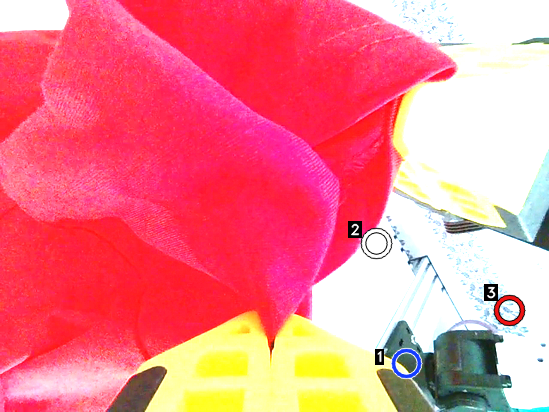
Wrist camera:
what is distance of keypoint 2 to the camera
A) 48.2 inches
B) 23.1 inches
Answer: B) 23.1 inches
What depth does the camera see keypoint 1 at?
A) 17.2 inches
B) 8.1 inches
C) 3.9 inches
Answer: A) 17.2 inches
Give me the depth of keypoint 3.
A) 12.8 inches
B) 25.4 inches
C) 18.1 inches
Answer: B) 25.4 inches
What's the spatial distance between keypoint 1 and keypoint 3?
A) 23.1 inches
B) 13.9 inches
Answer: B) 13.9 inches
